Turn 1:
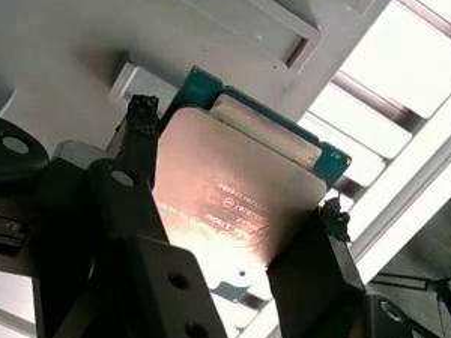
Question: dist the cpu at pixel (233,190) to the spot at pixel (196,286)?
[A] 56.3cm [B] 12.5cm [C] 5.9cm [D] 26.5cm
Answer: C

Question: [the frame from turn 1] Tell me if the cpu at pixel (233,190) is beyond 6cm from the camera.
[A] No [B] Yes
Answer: B

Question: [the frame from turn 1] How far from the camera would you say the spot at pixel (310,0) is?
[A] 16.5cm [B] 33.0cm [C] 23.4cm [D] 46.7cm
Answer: C

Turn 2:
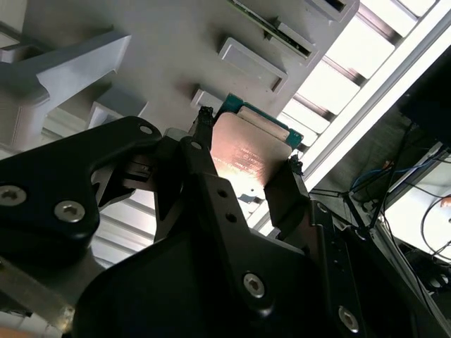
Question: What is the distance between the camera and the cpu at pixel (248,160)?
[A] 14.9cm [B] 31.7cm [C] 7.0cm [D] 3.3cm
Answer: A

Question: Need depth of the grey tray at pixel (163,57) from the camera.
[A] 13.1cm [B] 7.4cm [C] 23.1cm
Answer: C

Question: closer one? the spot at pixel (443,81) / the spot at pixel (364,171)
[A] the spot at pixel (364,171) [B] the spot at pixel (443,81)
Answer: B

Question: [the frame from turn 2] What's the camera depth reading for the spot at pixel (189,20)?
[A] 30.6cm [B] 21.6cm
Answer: B

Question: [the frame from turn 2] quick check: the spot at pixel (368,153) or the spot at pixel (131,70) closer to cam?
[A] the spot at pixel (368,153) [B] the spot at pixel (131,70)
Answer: B

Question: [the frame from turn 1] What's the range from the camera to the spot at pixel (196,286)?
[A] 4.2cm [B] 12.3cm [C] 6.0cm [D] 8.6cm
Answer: D

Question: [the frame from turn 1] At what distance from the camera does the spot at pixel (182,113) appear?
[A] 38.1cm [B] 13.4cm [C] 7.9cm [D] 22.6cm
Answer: B

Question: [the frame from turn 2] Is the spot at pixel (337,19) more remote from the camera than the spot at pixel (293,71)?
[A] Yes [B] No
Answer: B

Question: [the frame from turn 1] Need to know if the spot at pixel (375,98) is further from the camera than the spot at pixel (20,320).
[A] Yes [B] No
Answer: B

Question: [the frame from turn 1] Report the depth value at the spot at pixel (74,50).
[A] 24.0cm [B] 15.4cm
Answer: A

